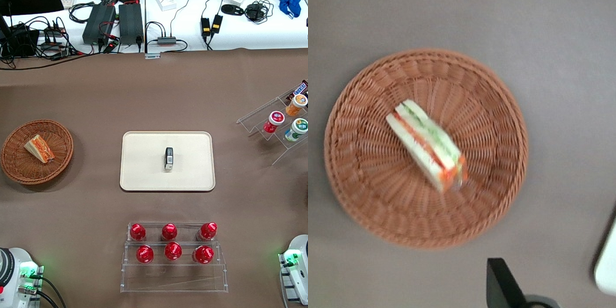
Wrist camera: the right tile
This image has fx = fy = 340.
For pixel x=492, y=274 versus the basket at x=361, y=187, the deeper object is the basket at x=361, y=187.
For pixel x=587, y=25 versus the sandwich at x=425, y=147, the deeper object is pixel x=587, y=25.
For pixel x=335, y=7 versus pixel x=370, y=243, the deeper object is pixel x=370, y=243.
